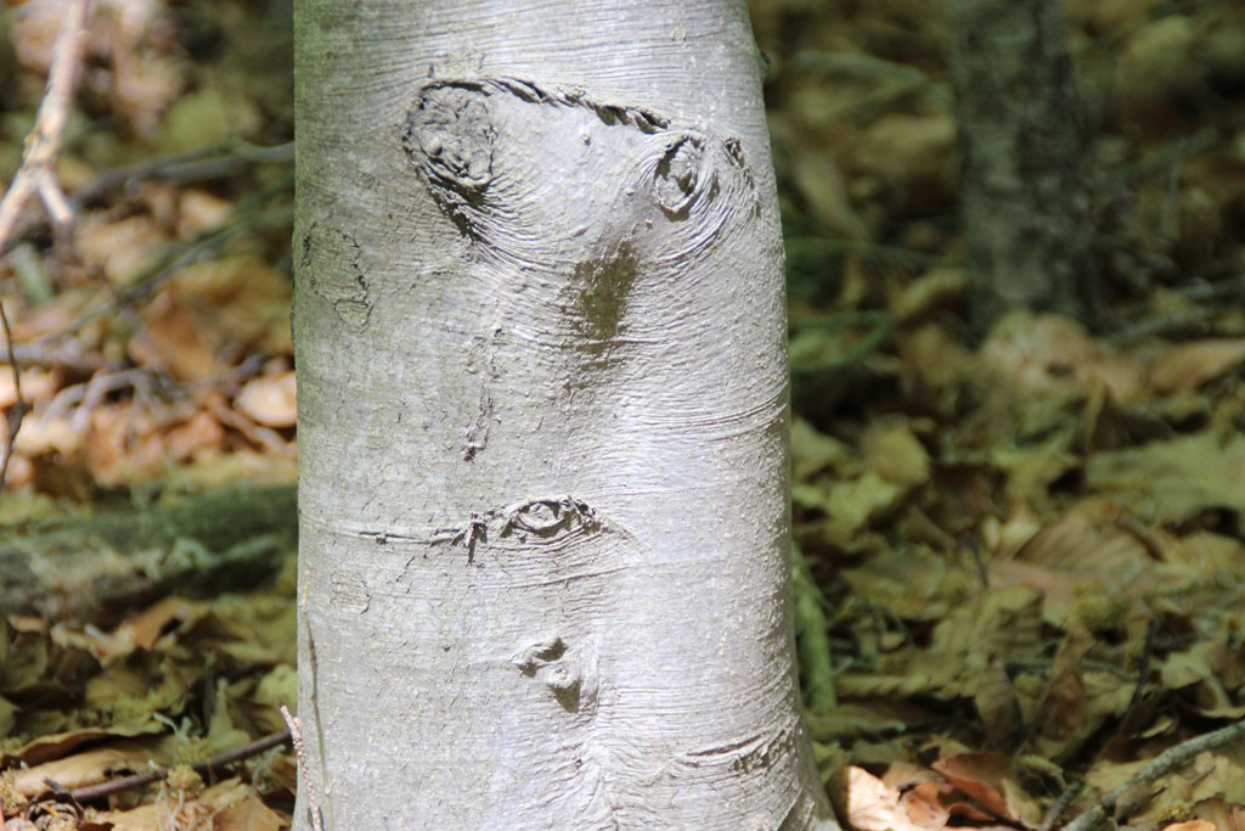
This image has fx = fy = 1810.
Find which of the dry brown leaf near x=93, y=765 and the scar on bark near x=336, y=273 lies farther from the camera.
dry brown leaf
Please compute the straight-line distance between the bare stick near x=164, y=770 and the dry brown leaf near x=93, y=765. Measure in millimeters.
36
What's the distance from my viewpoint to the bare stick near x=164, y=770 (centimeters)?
87.6
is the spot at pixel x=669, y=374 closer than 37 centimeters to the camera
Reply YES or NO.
NO
